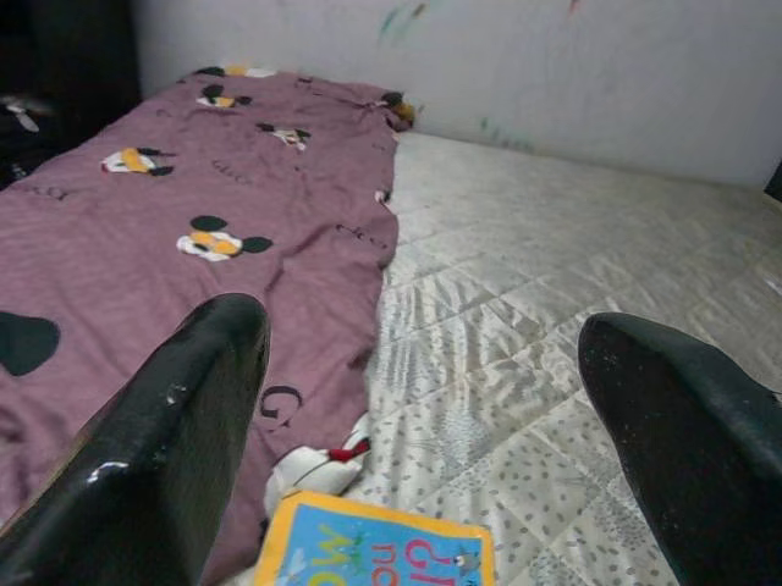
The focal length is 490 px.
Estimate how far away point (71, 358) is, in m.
0.505
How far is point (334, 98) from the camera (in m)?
1.344
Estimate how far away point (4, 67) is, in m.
1.060
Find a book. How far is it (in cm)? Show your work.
Pixel: (379, 557)
Edges: (268, 538), (490, 538)
Apparent size = 490 - 268 = 222 px
Actual size ~ 18.9 cm
Distance from the camera = focal length * actual size / apparent size = 490 * 18.9 / 222 = 41.7 cm
